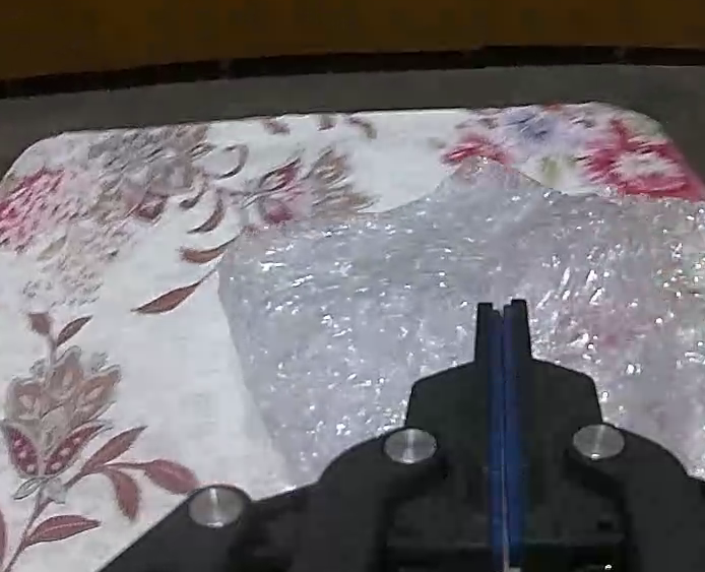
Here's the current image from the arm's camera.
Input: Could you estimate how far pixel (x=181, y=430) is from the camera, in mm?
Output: Approximately 293 millimetres.
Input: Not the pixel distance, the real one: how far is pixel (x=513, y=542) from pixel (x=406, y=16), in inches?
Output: Estimated: 66.0 inches.
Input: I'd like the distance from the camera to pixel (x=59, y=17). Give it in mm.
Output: 1490 millimetres from the camera.
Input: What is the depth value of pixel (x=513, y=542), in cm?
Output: The camera is 7.3 centimetres from pixel (x=513, y=542).
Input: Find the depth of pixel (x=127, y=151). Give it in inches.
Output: 18.3 inches, roughly.
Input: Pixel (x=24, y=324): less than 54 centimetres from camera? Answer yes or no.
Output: Yes
